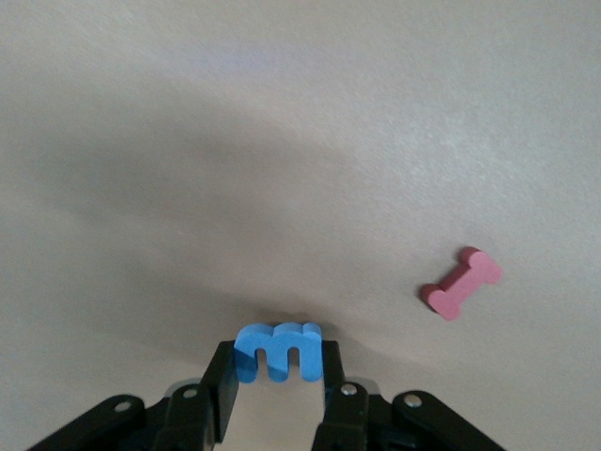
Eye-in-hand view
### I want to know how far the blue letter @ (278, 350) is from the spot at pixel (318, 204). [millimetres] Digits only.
62

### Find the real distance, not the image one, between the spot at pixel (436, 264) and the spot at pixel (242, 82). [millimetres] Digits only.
110

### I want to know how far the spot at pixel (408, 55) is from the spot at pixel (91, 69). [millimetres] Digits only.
123

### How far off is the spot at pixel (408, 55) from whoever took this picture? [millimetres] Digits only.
140

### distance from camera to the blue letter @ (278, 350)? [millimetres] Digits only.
146

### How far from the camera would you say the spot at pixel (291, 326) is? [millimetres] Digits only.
149

